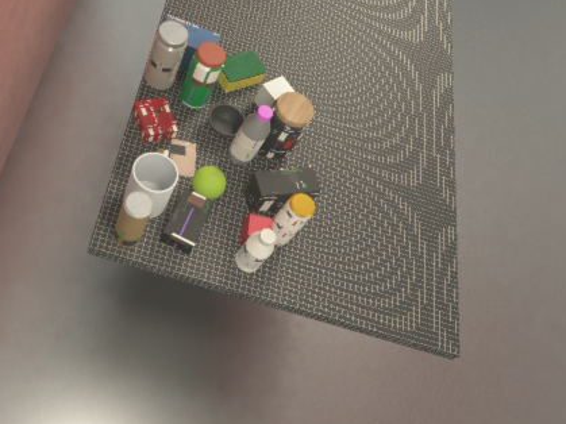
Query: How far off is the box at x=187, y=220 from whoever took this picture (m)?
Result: 1.16
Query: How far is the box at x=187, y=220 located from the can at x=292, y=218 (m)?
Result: 0.20
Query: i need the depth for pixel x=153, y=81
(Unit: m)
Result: 1.30
